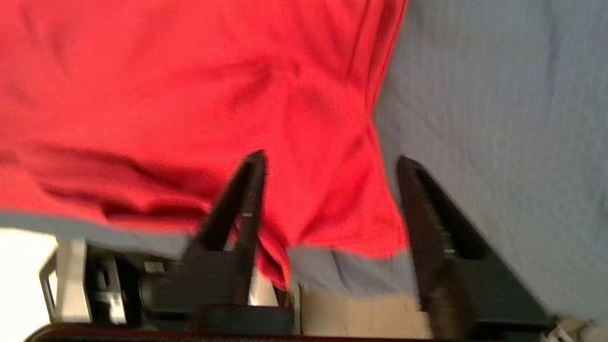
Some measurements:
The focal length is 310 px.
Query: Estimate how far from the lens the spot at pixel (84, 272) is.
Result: It's roughly 64.3 cm from the lens.
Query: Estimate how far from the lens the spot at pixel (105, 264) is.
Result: It's roughly 66.2 cm from the lens.
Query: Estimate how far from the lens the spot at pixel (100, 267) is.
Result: It's roughly 66.4 cm from the lens.
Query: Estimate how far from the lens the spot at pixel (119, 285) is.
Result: It's roughly 67.6 cm from the lens.
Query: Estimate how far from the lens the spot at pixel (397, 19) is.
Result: It's roughly 15.1 cm from the lens.
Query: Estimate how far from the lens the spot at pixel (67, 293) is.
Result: It's roughly 64.6 cm from the lens.
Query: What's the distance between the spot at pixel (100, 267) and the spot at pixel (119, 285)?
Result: It's about 5.8 cm.
